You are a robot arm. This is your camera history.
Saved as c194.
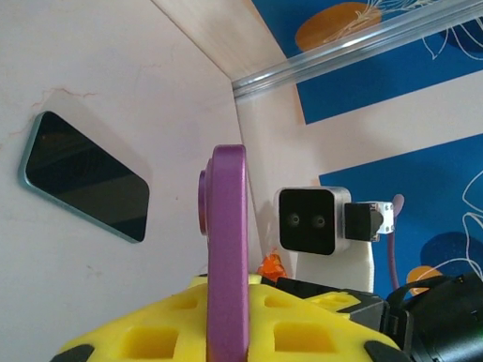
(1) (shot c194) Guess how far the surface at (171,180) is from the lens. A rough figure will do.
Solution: The surface at (171,180) sits about 46 cm away.
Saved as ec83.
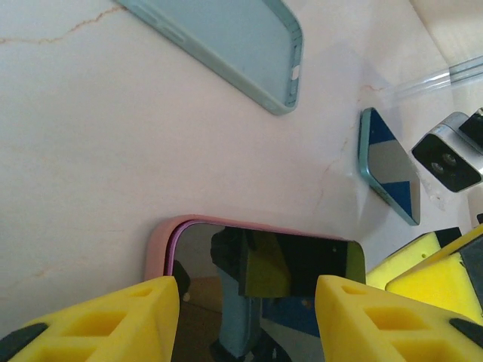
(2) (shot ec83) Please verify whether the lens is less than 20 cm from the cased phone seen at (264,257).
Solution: yes
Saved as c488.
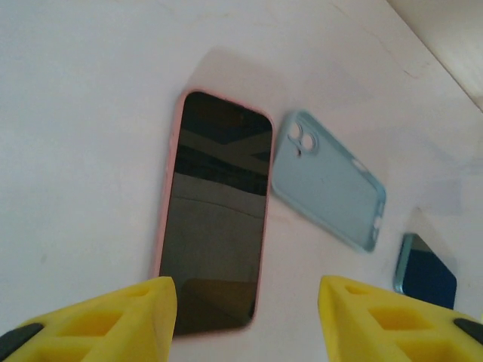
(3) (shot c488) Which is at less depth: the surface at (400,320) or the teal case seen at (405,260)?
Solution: I'd say the surface at (400,320).
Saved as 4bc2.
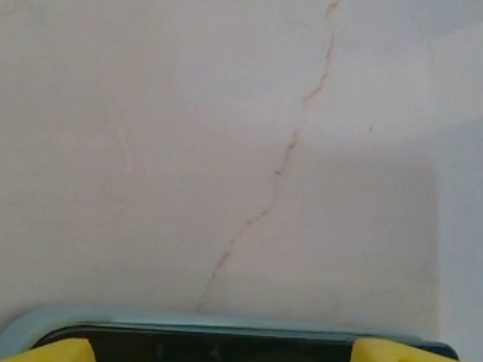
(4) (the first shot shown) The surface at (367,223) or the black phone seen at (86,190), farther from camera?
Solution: The black phone seen at (86,190) is farther.
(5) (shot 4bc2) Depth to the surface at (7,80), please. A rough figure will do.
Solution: I'd estimate 11 cm.
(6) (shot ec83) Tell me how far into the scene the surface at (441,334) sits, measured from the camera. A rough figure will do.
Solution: The depth is 6 cm.
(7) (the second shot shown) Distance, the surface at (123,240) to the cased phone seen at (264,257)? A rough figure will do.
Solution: Close to 6 cm.
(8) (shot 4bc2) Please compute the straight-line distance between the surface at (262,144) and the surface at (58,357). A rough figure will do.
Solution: I get 9 cm.
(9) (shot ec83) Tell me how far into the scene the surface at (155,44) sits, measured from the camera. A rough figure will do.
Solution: Its depth is about 13 cm.
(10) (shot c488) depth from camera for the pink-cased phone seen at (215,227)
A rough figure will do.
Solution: 18 cm or so.
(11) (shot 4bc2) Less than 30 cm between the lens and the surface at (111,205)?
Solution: yes
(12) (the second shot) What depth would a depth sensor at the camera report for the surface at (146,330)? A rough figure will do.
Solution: Estimated at 7 cm.
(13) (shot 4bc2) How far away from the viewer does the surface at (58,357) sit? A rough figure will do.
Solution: 8 cm, roughly.
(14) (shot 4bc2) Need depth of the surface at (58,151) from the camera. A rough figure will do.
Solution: It's roughly 11 cm from the lens.
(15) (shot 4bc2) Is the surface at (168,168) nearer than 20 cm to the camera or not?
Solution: yes
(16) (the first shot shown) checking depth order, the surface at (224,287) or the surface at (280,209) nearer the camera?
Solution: The surface at (224,287) is nearer the lens.
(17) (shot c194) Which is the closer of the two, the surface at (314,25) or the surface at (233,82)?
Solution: Looks like the surface at (314,25).
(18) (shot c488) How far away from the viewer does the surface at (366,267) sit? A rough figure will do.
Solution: About 29 cm from the camera.
